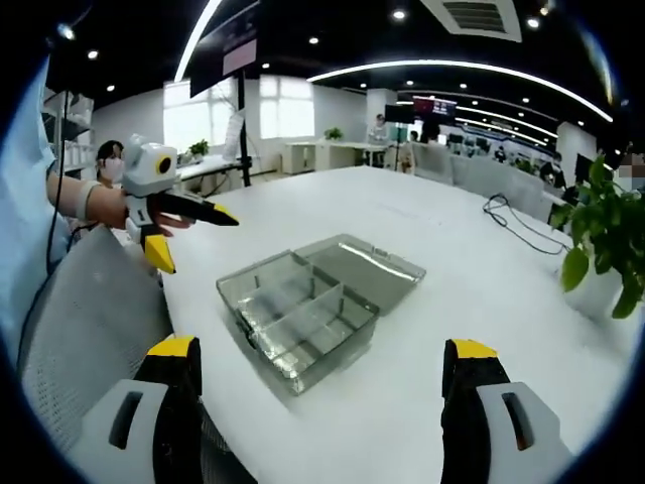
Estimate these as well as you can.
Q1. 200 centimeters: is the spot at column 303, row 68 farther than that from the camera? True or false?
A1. True.

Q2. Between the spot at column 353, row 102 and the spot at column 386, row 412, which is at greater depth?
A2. The spot at column 353, row 102.

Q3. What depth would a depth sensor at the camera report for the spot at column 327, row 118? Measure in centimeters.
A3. Around 513.8 centimeters.

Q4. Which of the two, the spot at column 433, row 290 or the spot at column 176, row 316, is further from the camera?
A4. The spot at column 433, row 290.

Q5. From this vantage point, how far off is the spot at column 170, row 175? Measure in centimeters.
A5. Around 23.0 centimeters.

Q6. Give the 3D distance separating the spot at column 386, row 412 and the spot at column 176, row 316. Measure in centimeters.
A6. Around 28.5 centimeters.

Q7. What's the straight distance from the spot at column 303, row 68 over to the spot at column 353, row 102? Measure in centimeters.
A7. Around 205.2 centimeters.

